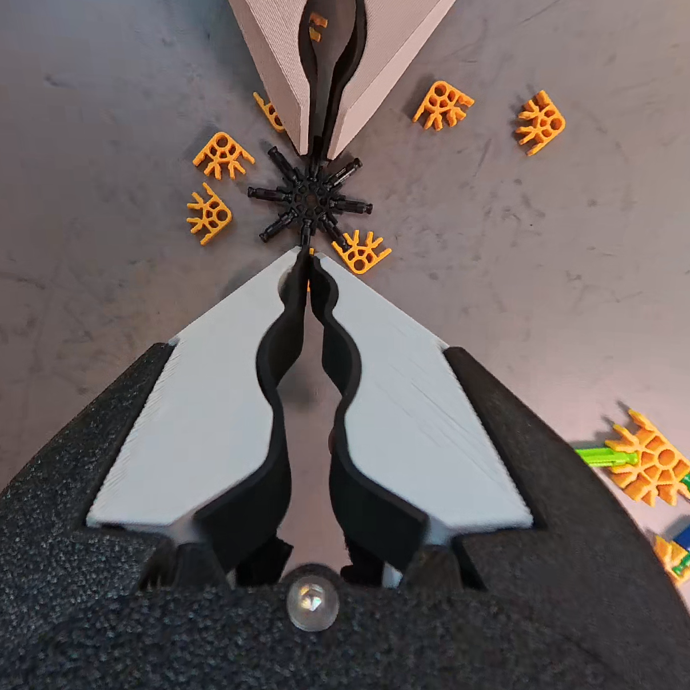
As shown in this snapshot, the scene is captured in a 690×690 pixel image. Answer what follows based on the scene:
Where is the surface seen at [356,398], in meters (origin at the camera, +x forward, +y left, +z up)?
(0.086, -0.001, -0.009)

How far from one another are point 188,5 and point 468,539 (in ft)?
0.53

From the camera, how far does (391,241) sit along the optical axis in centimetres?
15.6

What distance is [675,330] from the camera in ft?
0.57

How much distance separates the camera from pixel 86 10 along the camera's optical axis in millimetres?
130

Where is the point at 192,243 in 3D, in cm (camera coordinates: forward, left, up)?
(14.9, 5.2, 3.5)

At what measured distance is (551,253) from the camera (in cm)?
16.3

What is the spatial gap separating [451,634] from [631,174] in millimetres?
163

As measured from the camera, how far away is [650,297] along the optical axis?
17.0cm

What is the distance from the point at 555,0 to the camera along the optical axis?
14.4 centimetres

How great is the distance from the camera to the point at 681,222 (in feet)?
0.54

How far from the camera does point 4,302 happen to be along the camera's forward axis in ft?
0.48

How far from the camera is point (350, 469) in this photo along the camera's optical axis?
0.242 feet

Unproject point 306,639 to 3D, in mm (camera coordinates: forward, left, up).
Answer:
(52, 4, -31)
